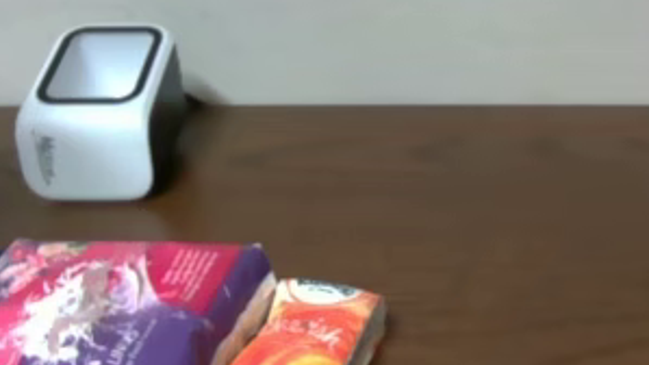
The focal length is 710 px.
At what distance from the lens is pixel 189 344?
0.28 m

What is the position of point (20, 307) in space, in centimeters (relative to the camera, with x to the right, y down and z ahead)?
(-12.2, 5.1, 30.2)

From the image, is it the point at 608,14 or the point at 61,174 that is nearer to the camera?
the point at 61,174

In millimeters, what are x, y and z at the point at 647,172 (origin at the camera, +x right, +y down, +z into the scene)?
(227, -7, 469)

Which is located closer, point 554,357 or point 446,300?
point 554,357

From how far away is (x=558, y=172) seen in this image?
47.9 cm

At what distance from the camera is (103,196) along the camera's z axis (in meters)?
0.49

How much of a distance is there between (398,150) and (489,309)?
7.55 inches

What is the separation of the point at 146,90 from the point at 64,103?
0.166ft

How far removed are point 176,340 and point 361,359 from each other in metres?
0.08

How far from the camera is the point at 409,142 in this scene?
1.759 ft

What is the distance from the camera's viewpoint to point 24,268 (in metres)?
0.33

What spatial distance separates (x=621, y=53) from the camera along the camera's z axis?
552 mm

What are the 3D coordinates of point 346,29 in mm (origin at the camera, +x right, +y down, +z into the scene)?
(20, -123, 576)

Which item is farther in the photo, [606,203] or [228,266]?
[606,203]

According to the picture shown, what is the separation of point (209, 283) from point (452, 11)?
34.0 centimetres

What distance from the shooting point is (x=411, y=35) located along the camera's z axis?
1.875 feet

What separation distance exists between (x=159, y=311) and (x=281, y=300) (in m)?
0.06

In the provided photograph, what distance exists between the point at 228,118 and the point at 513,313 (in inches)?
12.73

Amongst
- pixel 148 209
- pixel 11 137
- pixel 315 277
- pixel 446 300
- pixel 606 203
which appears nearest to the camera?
pixel 446 300

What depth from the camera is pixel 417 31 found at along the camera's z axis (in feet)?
1.87

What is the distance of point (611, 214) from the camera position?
42.9 centimetres

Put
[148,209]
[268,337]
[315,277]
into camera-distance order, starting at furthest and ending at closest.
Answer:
1. [148,209]
2. [315,277]
3. [268,337]
